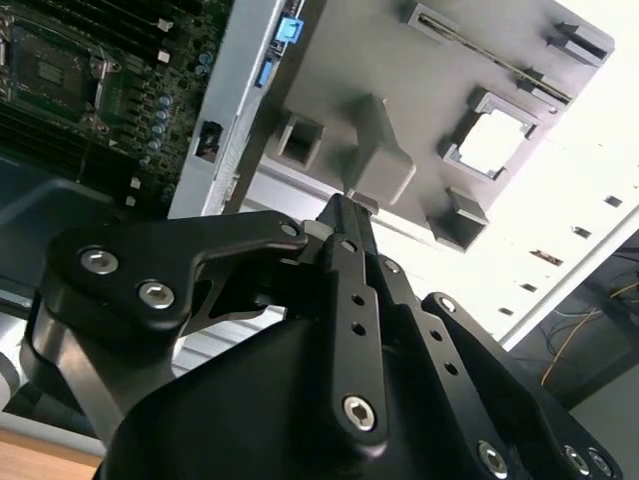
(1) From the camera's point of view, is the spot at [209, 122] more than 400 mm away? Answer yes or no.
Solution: No
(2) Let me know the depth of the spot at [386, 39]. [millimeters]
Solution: 306 mm
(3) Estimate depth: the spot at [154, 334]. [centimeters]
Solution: 6.6 cm
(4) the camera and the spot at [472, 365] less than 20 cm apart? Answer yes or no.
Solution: Yes
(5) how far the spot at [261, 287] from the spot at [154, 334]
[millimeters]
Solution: 43 mm
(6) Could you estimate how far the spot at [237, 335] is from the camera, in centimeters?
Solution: 48.3 cm
